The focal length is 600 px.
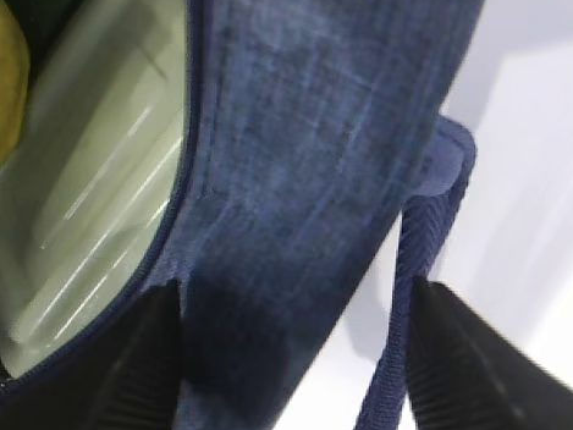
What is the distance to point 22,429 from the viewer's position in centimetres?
7.2

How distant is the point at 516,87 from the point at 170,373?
0.530 feet

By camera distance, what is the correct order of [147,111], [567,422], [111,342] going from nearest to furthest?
[567,422], [111,342], [147,111]

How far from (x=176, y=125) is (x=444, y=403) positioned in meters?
0.108

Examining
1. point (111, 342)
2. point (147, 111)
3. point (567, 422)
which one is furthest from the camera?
point (147, 111)

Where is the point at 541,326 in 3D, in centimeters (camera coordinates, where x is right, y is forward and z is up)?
(8.9, 20.9, -3.9)

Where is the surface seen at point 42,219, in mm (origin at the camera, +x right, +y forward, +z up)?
(-78, 194, -1)

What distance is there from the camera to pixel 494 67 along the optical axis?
21.5 centimetres

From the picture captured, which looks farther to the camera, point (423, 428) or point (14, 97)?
point (14, 97)

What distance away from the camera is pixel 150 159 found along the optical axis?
175 mm

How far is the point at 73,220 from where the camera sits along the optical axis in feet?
0.617

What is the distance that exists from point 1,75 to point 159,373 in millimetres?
131

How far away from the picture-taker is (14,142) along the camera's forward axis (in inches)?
7.84

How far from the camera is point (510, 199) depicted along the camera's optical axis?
212mm

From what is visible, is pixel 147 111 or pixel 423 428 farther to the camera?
pixel 147 111

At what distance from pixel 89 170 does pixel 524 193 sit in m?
0.146

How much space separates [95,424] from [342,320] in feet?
0.556

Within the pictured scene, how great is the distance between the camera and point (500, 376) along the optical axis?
84 mm

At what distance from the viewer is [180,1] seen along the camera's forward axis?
0.169 metres

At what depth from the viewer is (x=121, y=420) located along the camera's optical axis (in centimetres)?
8.6

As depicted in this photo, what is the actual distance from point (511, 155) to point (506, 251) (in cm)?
3.4

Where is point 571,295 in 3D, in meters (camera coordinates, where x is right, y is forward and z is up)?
(0.097, 0.205, -0.027)

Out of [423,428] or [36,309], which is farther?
[36,309]
